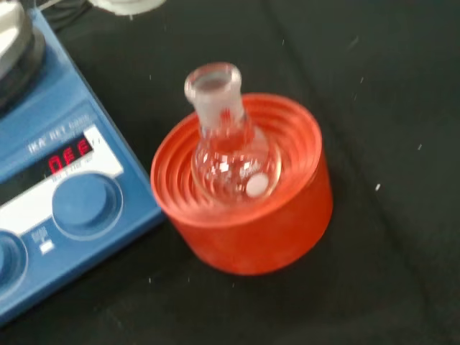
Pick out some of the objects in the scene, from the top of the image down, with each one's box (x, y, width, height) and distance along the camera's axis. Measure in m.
white object: [0, 1, 20, 57]; 0.308 m
blue hotplate stirrer: [0, 11, 163, 314]; 0.248 m
glass round-bottom flask: [185, 63, 97, 143]; 0.220 m
red flask stand: [151, 93, 182, 182]; 0.213 m
white object: [246, 173, 23, 25]; 0.220 m

